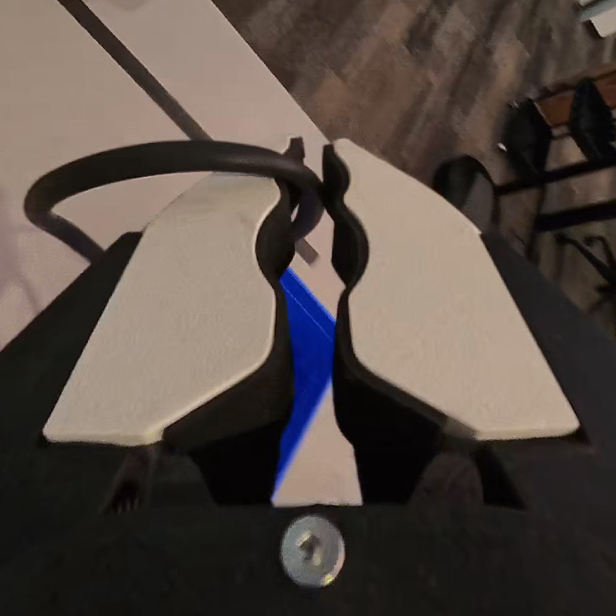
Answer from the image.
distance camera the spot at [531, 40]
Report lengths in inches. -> about 114.3in
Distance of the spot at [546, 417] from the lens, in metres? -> about 0.070m
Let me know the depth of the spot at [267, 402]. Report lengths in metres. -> about 0.077m
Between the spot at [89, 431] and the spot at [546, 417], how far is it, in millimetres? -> about 55mm
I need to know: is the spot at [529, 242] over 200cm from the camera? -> yes
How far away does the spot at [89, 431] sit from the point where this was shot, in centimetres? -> about 7.1cm
